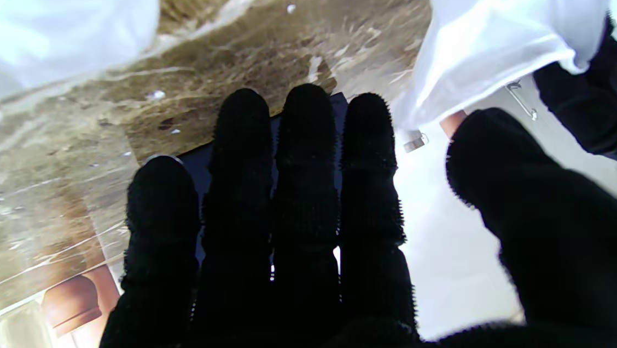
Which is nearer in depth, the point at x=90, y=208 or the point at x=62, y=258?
point at x=90, y=208
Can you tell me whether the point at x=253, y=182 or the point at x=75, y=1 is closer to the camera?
point at x=75, y=1
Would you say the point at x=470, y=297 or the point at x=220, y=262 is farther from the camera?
point at x=470, y=297
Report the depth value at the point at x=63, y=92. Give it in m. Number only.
0.080
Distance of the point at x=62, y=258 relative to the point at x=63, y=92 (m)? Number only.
0.262
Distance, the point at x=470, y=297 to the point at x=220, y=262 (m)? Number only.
0.629
